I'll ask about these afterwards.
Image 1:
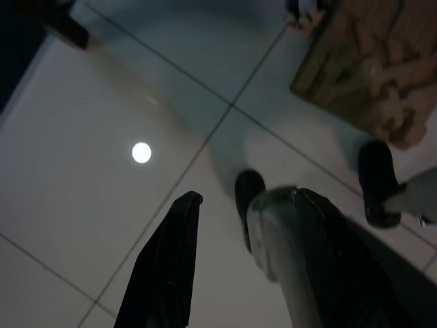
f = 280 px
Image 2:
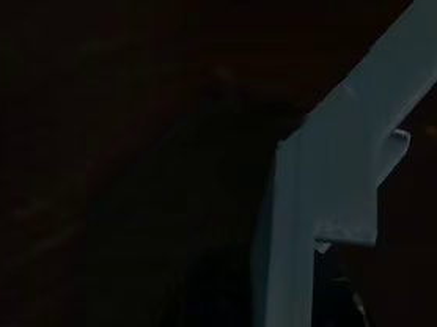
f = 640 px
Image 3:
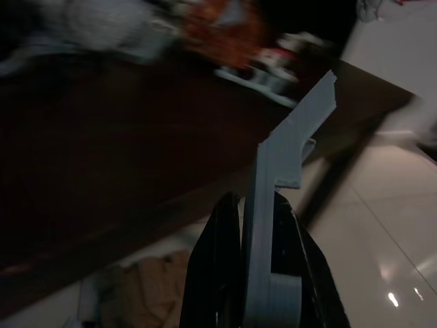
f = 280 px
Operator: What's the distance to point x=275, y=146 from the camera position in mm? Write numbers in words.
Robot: eighty-seven millimetres
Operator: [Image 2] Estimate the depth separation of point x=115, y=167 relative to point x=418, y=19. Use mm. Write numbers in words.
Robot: fifty-five millimetres
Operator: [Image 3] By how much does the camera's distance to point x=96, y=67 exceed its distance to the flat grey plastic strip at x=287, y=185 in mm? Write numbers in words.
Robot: two hundred fifty-seven millimetres
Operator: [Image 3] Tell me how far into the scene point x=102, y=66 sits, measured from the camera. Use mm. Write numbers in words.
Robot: three hundred forty-two millimetres
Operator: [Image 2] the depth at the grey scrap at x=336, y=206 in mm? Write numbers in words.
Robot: eighty-two millimetres
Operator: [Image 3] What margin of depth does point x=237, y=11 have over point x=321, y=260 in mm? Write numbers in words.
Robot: two hundred seventy-one millimetres
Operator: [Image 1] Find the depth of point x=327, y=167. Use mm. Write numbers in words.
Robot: six hundred twenty-five millimetres
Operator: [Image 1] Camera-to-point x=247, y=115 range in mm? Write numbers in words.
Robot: six hundred twenty-three millimetres
